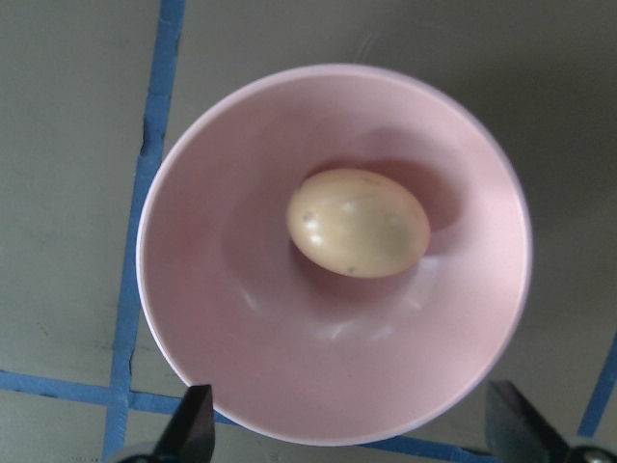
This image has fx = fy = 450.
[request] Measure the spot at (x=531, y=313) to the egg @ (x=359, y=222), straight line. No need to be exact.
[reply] 11 centimetres
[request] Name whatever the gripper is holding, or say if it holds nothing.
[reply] nothing
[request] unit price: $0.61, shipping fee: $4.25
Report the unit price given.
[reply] $0.61
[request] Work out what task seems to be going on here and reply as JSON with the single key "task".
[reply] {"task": "picking up an egg from a pink bowl or placing it there"}
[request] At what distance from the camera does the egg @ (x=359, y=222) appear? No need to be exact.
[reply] 17 centimetres
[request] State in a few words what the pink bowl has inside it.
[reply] an egg
